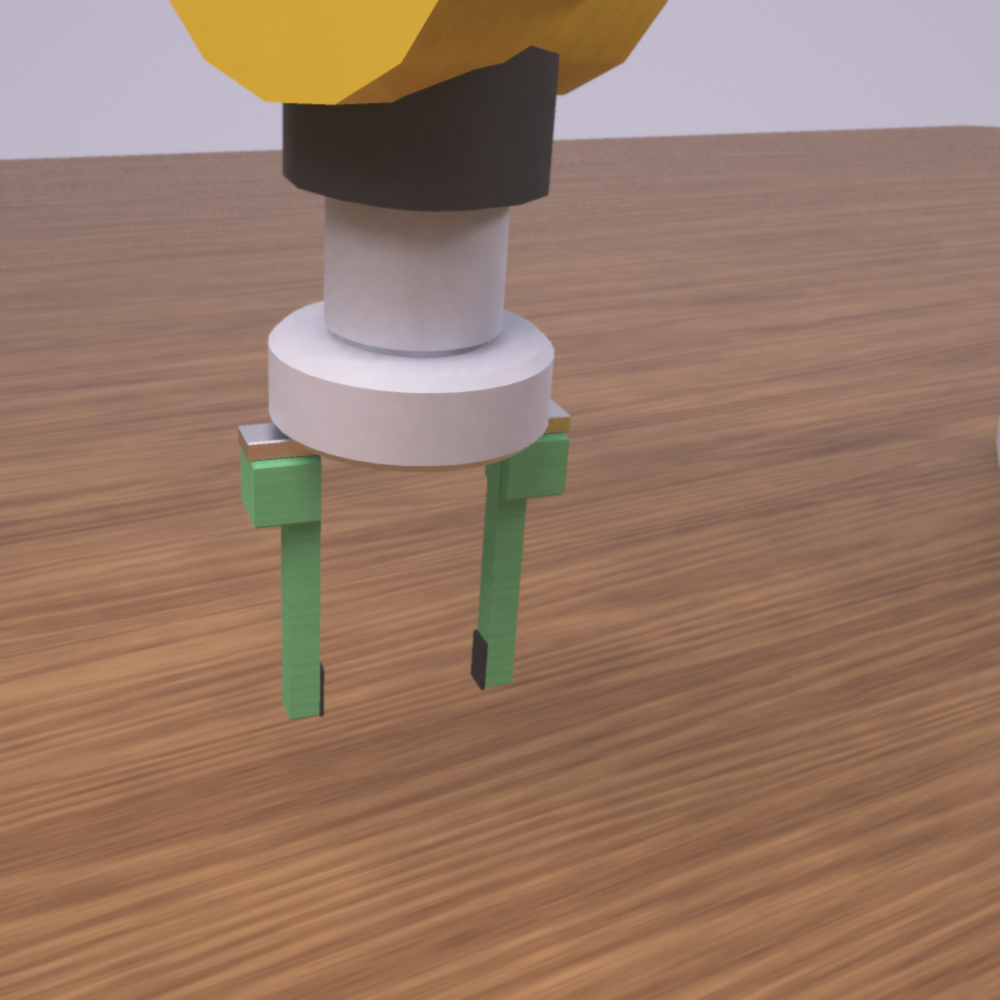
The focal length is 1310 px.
The camera's distance to the point at [659, 435] comes out to 1.05 metres.
From the camera's viewpoint, the closer of the point at [714, 952] and the point at [829, 214] is the point at [714, 952].
A straight line from the point at [222, 370] to the point at [714, 952] would be 0.94 metres long.
The photo places the point at [180, 938] at a depth of 0.45 metres.
The depth at the point at [222, 370] is 1.27 metres.
A string stretched from the point at [180, 938] to the point at [659, 435] would measure 0.68 metres.
The range from the camera to the point at [473, 338] is 0.37 metres.
